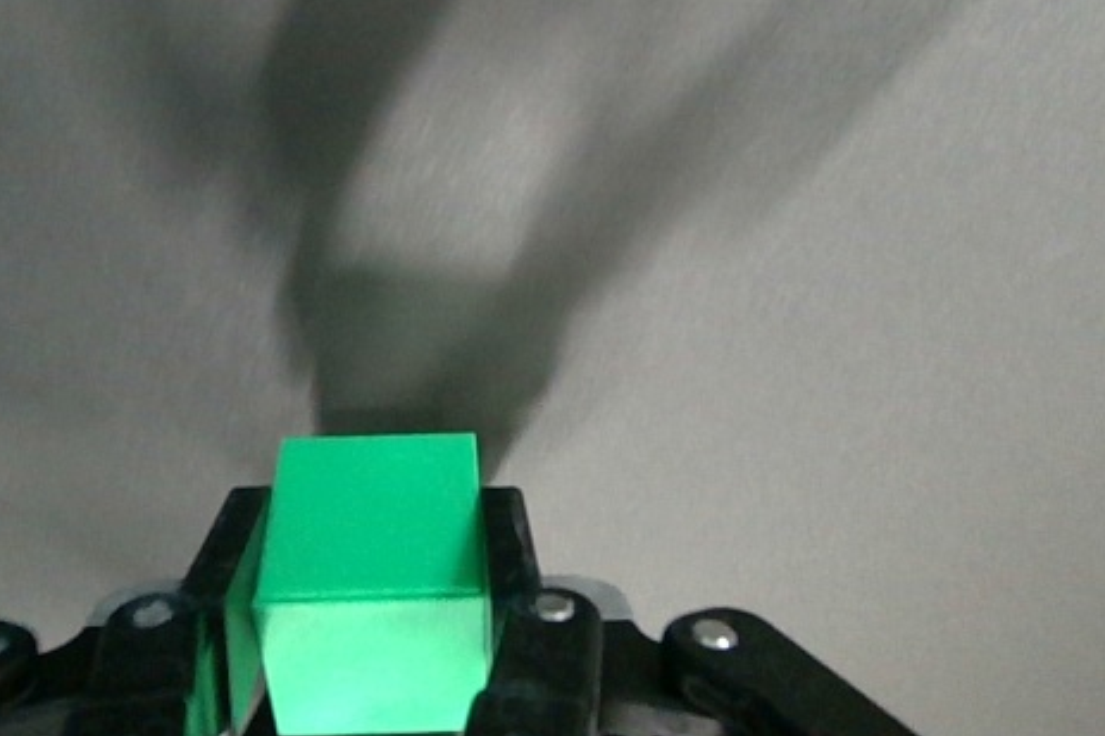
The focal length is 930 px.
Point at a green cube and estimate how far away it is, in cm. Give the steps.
Pixel: (372, 613)
Opposite edges: (368, 436), (375, 731)
Size in pixels = √((375 - 368)² + (731 - 436)²) = 295 px
Actual size ≈ 4.5 cm
Depth = focal length · actual size / size in pixels = 930 · 4.5 / 295 = 14.2 cm
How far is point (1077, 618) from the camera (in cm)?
19.0
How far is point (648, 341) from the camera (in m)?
0.17
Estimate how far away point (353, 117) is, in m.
0.15
